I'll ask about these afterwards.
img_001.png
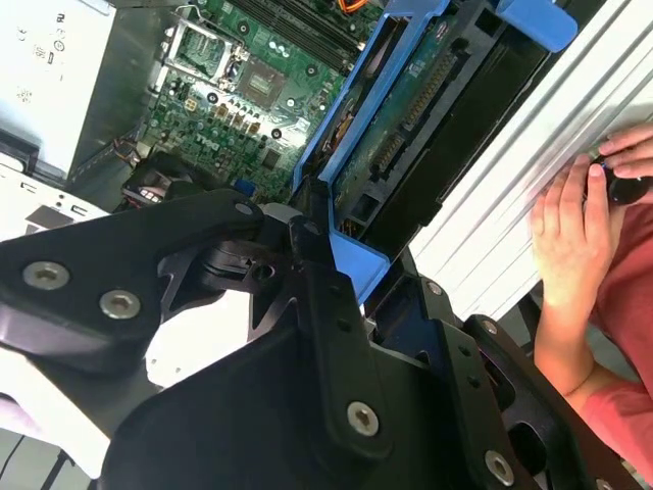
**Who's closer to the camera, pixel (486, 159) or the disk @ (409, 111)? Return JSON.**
{"estimate": "disk @ (409, 111)"}

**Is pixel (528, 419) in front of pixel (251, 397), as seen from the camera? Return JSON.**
{"estimate": false}

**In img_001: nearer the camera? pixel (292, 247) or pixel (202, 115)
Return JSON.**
{"estimate": "pixel (292, 247)"}

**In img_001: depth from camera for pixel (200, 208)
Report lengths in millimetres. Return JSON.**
{"estimate_mm": 99}

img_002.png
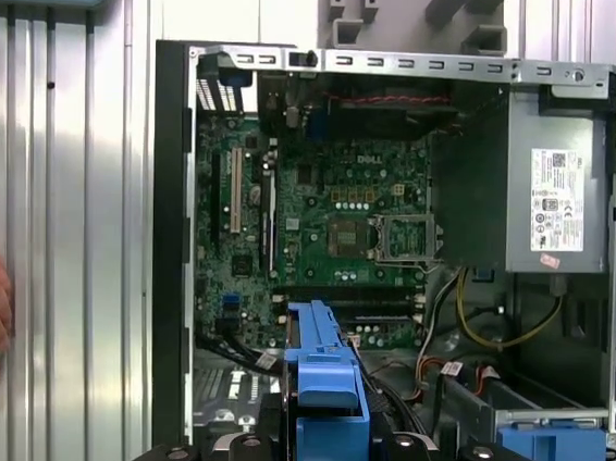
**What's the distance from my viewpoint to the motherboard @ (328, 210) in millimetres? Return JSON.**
{"estimate_mm": 458}

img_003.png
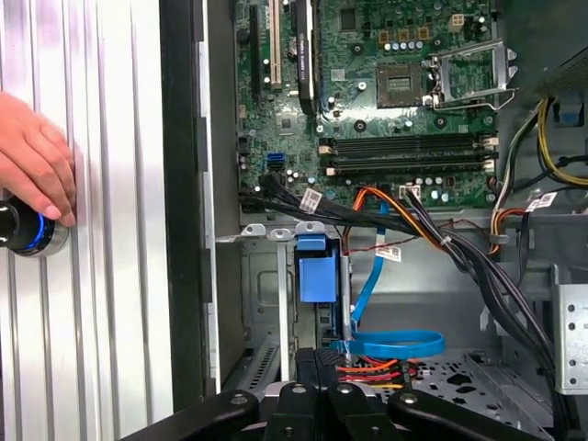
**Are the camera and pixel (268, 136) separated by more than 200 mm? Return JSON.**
{"estimate": true}

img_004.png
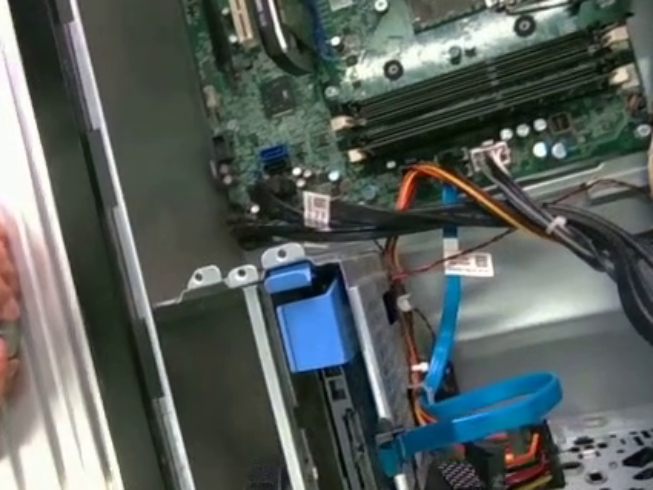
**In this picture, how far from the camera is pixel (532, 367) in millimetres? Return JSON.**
{"estimate_mm": 360}

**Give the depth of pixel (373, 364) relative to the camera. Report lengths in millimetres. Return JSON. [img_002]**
{"estimate_mm": 465}

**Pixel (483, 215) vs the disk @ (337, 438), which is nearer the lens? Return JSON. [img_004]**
{"estimate": "disk @ (337, 438)"}

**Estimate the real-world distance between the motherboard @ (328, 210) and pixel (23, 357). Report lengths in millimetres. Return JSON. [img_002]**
{"estimate_mm": 359}

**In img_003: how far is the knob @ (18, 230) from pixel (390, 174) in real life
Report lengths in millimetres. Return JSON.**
{"estimate_mm": 368}

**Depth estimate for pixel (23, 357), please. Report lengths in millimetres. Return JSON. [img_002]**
{"estimate_mm": 438}

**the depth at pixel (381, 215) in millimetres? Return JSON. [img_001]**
{"estimate_mm": 126}

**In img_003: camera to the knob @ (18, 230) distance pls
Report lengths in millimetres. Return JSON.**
{"estimate_mm": 358}

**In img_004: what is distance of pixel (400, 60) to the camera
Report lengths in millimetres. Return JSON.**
{"estimate_mm": 357}

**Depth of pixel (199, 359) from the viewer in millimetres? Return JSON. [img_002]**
{"estimate_mm": 443}

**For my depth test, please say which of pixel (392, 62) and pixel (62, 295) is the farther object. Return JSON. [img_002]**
{"estimate": "pixel (62, 295)"}

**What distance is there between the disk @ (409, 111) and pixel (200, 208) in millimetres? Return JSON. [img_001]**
{"estimate_mm": 64}

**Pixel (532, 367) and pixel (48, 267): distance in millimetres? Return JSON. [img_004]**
{"estimate_mm": 346}

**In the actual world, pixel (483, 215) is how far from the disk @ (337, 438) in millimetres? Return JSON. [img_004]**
{"estimate_mm": 132}

